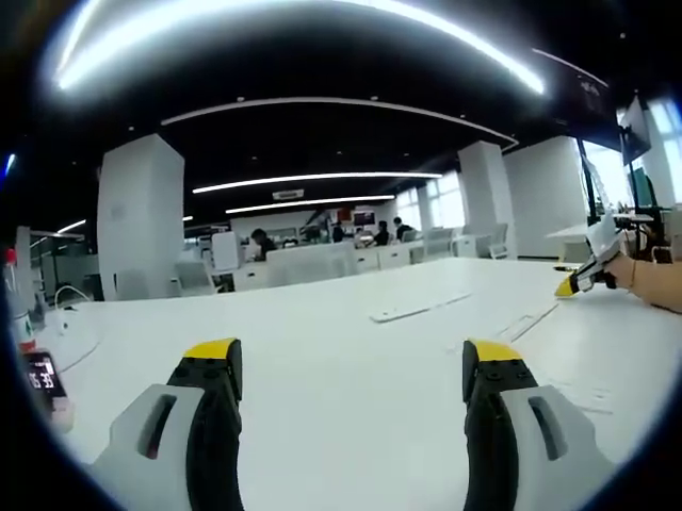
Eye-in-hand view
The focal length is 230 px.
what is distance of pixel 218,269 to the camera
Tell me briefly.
The photo places pixel 218,269 at a depth of 7.7 feet.
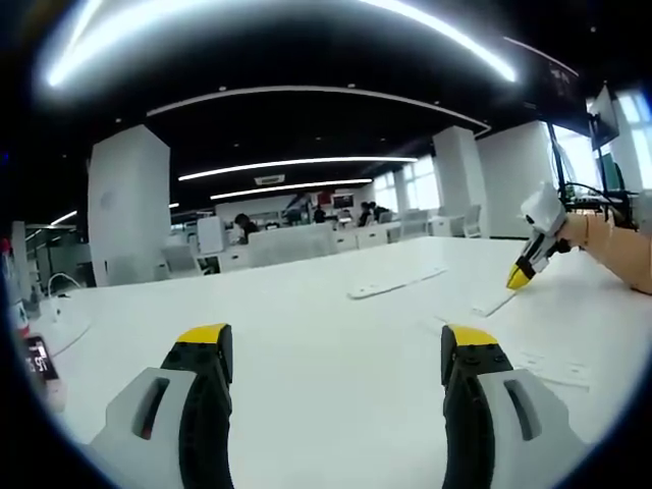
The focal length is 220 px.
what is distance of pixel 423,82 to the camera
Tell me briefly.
The photo places pixel 423,82 at a depth of 7.6 feet.
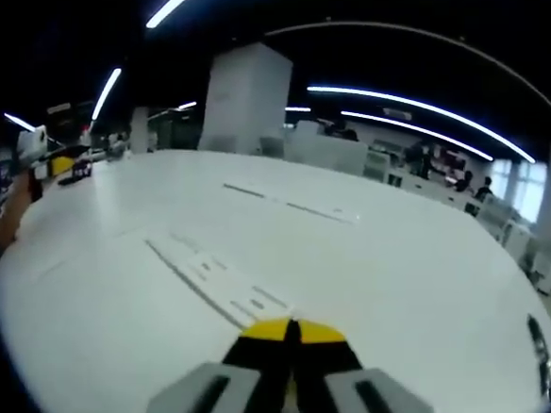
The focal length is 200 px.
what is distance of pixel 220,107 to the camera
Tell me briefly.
The photo places pixel 220,107 at a depth of 9.9 feet.
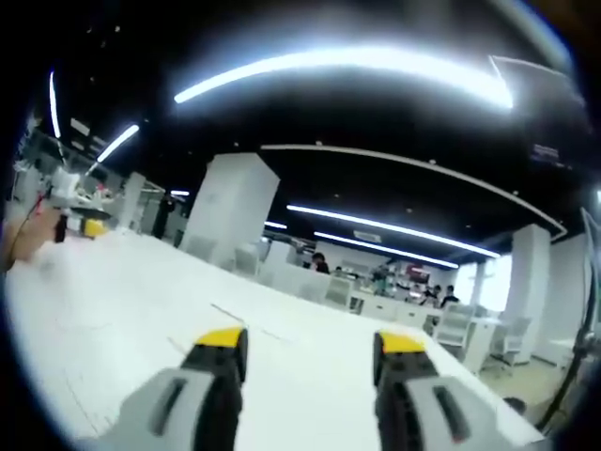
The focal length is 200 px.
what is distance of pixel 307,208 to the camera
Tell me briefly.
The photo places pixel 307,208 at a depth of 15.9 feet.
